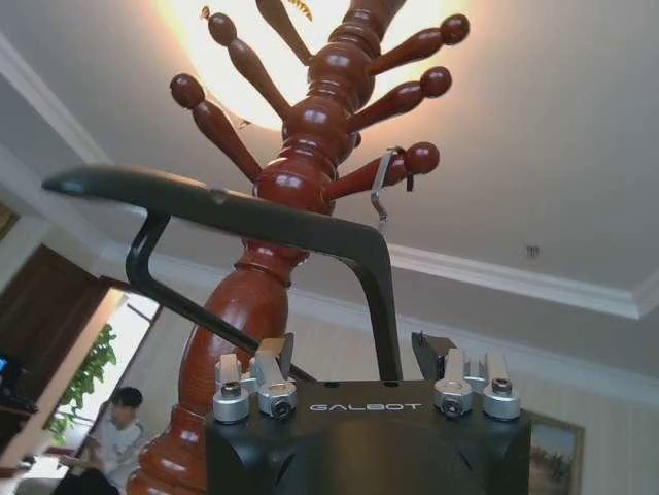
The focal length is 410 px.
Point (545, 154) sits 1.83 meters from the camera.
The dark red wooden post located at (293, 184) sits 0.40 meters from the camera.
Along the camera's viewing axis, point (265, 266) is 0.38 meters out.
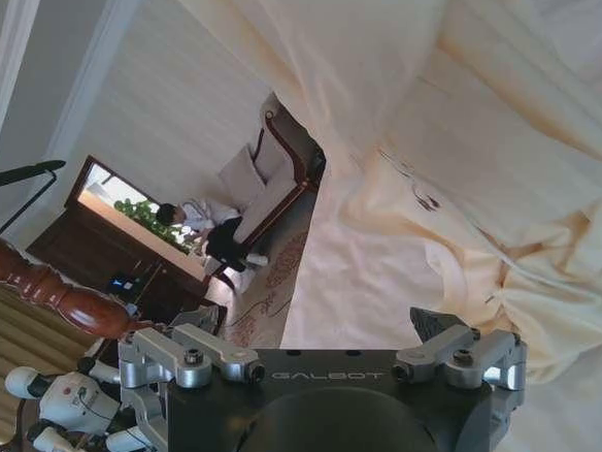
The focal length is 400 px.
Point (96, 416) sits 2.25 meters from the camera.
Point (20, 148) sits 3.82 meters from the camera.
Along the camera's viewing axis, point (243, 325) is 3.26 meters out.
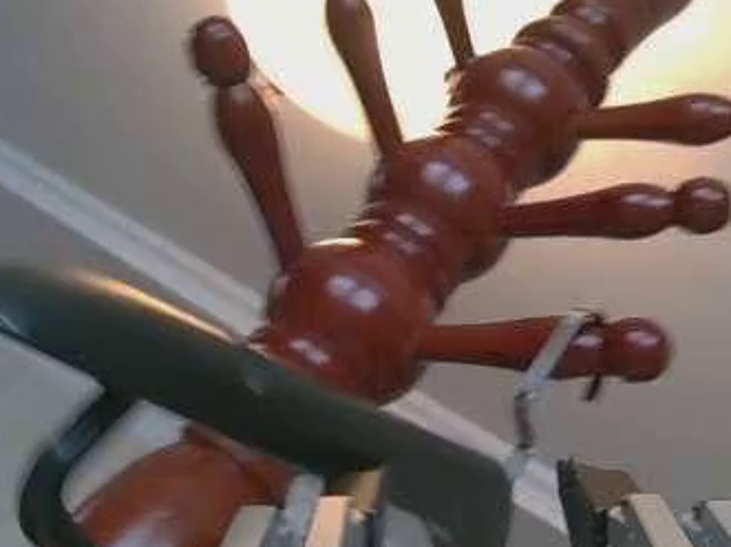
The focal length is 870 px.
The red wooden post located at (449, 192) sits 0.45 meters from the camera.
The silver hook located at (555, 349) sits 0.36 meters from the camera.
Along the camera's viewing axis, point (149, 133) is 2.91 meters out.
